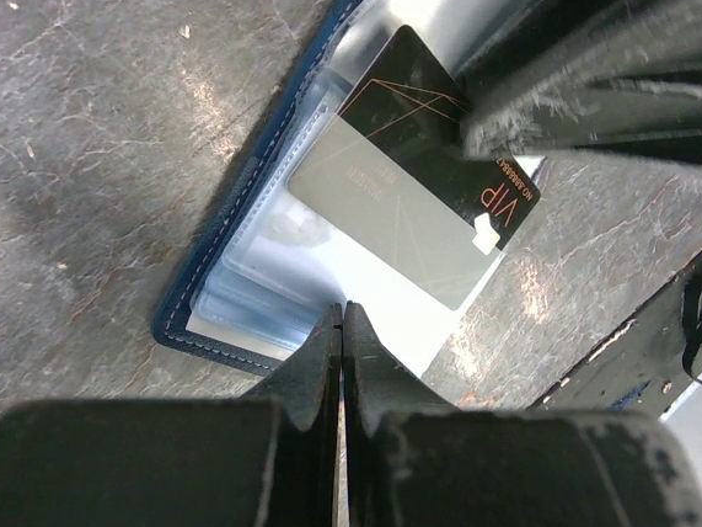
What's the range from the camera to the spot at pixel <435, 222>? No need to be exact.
15 centimeters
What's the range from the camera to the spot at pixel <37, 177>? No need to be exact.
11 centimeters
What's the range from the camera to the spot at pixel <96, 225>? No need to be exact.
12 centimeters
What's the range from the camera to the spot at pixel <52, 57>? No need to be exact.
10 centimeters
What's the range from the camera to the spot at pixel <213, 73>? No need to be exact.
12 centimeters
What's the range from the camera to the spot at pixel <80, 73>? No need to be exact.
10 centimeters
